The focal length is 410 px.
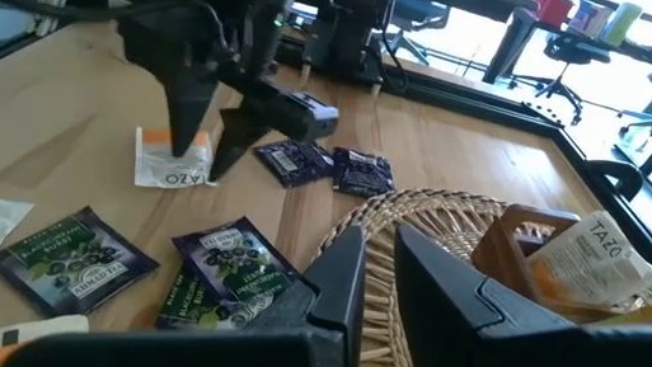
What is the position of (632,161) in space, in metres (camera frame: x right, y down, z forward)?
(2.384, -0.168, 3.070)

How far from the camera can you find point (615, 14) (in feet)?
6.50

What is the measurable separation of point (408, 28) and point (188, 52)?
3211 millimetres

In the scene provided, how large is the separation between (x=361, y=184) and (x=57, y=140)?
272 mm

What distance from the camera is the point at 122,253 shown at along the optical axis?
0.28 metres

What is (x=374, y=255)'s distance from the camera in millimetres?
341

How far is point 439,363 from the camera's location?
73 mm

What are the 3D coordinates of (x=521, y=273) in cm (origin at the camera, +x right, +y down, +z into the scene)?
(14.4, 6.6, 29.7)

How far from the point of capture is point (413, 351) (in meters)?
0.09

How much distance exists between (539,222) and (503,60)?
2.55 metres

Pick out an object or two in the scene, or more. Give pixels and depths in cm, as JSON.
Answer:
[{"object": "white sachet", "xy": [592, 254], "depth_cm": 30.3}]

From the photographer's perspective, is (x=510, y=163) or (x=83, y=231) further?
(x=510, y=163)

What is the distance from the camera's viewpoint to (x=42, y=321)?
232mm

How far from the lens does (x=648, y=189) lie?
2.74 m

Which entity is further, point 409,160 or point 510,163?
point 510,163

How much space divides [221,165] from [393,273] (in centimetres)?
16.1

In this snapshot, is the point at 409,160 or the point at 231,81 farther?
the point at 409,160

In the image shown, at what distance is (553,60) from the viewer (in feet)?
10.25
